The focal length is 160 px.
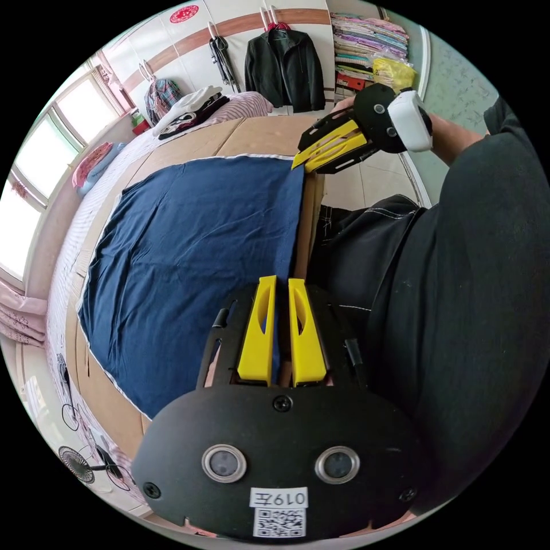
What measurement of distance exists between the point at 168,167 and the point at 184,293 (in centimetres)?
45.2

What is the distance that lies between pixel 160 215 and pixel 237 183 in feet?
0.658

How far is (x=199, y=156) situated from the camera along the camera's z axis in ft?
1.214

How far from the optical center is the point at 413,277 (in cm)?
11.7

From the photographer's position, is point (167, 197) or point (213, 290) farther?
point (167, 197)

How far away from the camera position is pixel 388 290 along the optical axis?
0.142 m

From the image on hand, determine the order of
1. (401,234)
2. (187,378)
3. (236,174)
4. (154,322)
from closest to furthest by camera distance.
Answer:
(401,234)
(187,378)
(154,322)
(236,174)

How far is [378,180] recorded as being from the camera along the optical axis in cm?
105.2

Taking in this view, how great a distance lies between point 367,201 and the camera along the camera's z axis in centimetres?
99.7

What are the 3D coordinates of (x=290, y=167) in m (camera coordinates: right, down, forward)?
(0.027, -0.231, 0.284)

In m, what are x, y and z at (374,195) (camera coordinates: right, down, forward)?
(0.752, -0.649, 1.010)

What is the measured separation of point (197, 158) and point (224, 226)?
0.297m

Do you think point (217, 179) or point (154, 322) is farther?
point (217, 179)

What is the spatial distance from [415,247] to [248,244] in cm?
22.0

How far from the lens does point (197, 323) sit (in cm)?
22.5

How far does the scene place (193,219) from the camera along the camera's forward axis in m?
0.282

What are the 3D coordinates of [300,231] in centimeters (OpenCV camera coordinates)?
(3.7, -7.7, 24.8)

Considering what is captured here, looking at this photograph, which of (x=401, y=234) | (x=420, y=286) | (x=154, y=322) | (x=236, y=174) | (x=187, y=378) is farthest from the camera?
(x=236, y=174)

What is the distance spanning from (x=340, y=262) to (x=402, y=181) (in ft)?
5.159

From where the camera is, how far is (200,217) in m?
0.280

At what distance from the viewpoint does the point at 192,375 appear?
20.3cm

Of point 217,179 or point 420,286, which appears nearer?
point 420,286

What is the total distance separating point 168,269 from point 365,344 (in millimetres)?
325
